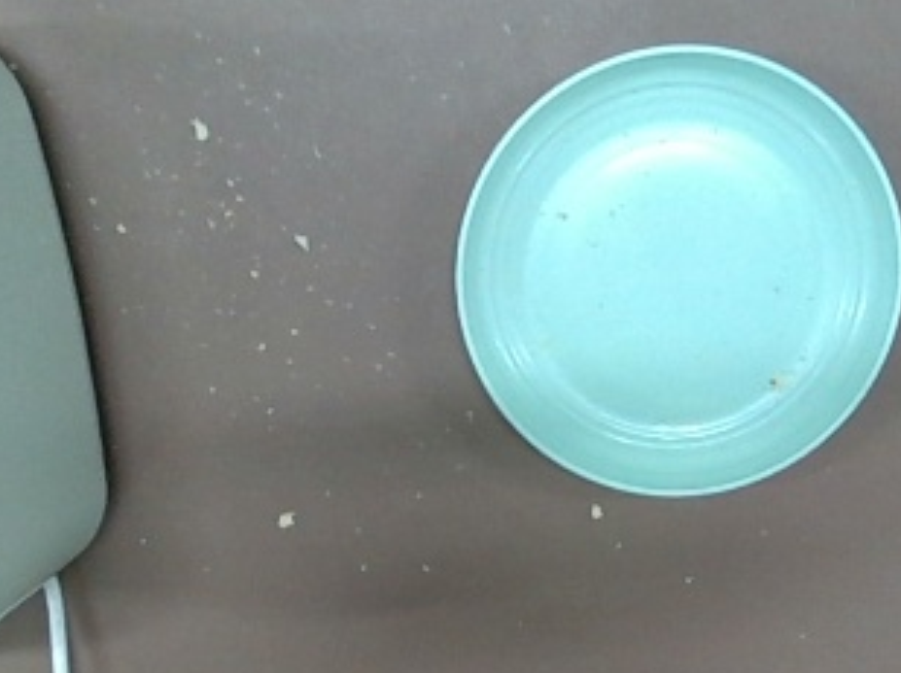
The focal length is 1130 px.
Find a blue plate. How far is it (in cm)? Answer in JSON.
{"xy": [677, 260], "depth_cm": 51.6}
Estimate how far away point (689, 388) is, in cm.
53.2
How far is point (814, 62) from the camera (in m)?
0.498
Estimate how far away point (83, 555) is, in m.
0.559
